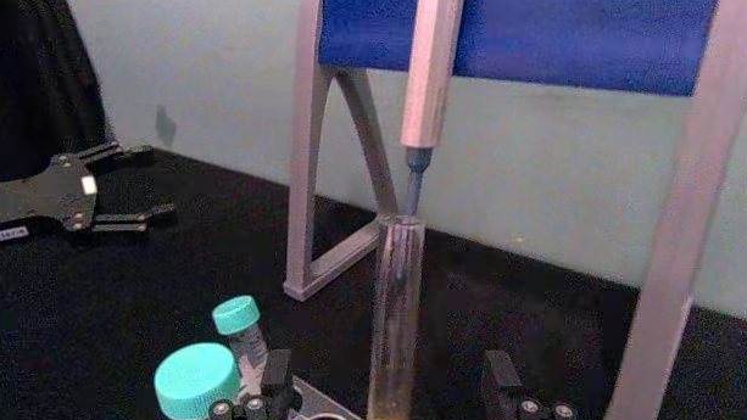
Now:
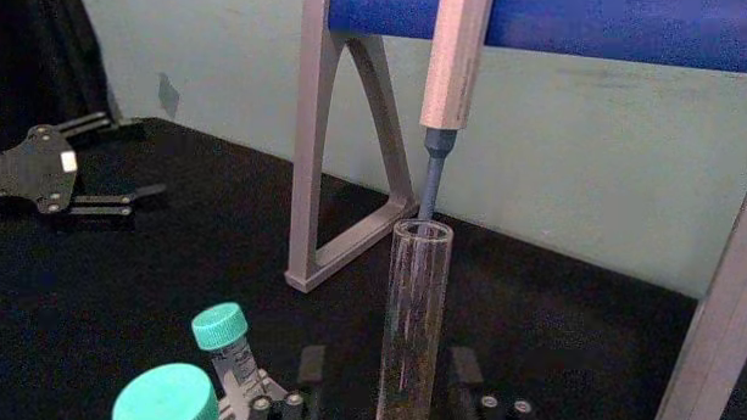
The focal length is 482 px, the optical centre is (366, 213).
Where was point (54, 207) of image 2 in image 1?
[78, 225]
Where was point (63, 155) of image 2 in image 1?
[84, 179]
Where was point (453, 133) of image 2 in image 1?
[430, 151]
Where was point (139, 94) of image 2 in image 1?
[136, 125]
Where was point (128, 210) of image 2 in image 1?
[144, 226]
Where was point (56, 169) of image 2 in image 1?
[78, 192]
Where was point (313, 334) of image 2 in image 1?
[311, 336]
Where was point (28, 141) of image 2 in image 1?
[51, 168]
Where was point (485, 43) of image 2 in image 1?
[453, 73]
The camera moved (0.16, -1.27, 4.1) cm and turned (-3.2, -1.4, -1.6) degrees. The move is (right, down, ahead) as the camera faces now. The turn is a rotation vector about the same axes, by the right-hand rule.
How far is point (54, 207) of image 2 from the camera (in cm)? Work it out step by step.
In image 1: (78, 225)
Lens distortion: small
With the camera's turn undone = (78, 225) rotated by (3.2, 1.4, 1.6) degrees = (94, 190)
Disparity in x = 94 − 54 = 40 px
Pixels from centre = 94 − 366 = -272 px
Depth = (focal length × move right − pixels from centre × move ahead) ÷ disparity = (482 × 0.16 − (-272) × 4.1) ÷ 40 = (77.12 − (-1115.2)) ÷ 40 = 1192.32 ÷ 40 = 29.8 cm
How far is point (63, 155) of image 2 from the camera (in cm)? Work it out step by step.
In image 1: (84, 179)
Lens distortion: small
With the camera's turn undone = (84, 179) rotated by (3.2, 1.4, 1.6) degrees = (99, 145)
Disparity in x = 99 − 63 = 36 px
Pixels from centre = 99 − 366 = -267 px
Depth = (focal length × move right − pixels from centre × move ahead) ÷ disparity = (482 × 0.16 − (-267) × 4.1) ÷ 36 = (77.12 − (-1094.7)) ÷ 36 = 1171.82 ÷ 36 = 32.6 cm
